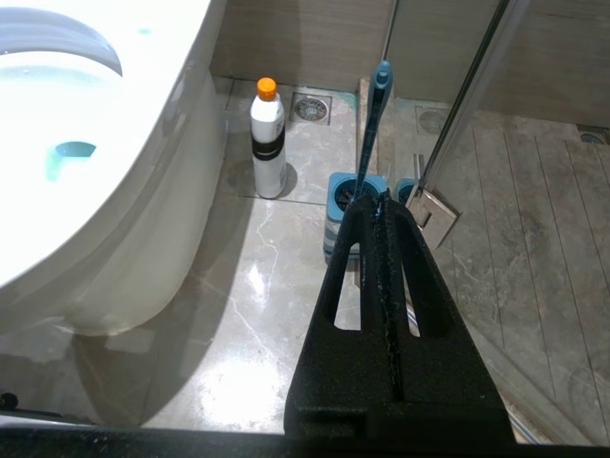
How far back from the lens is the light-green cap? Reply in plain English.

I can't answer that: there isn't a light-green cap in the photo.

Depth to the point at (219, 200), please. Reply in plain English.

It's about 87.3cm away.

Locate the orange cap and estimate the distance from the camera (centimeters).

(267, 89), 67.5cm

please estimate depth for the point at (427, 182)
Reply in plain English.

Depth: 50.2cm.

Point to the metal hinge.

(433, 217)

